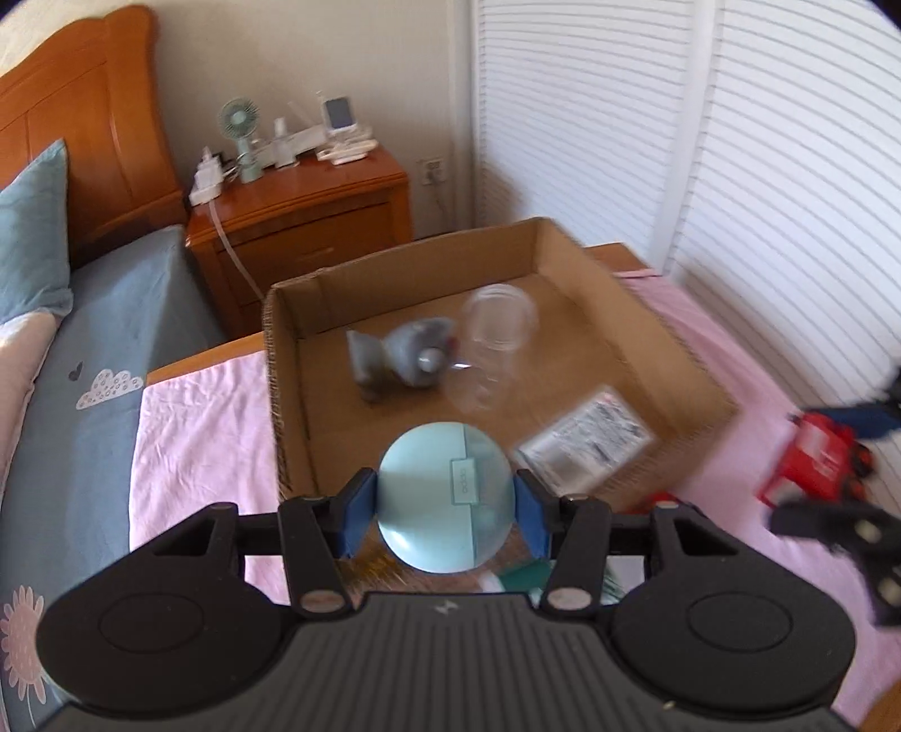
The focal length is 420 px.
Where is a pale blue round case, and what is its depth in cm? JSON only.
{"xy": [445, 501], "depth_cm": 13.2}
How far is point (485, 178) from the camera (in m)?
1.185
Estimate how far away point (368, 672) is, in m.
0.044
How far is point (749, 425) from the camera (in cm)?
28.2
